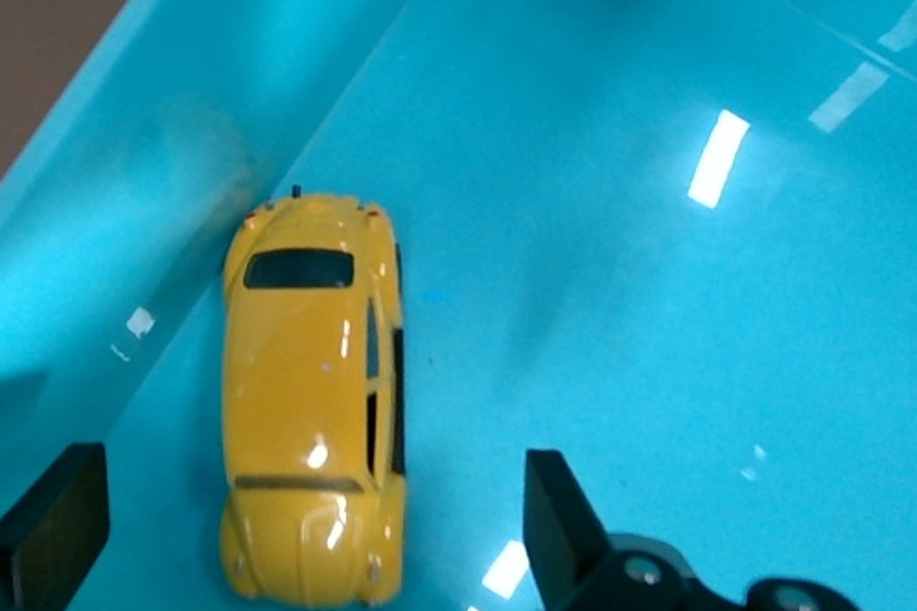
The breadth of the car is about 42 mm.
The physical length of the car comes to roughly 99 mm.
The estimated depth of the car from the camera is 164 mm.
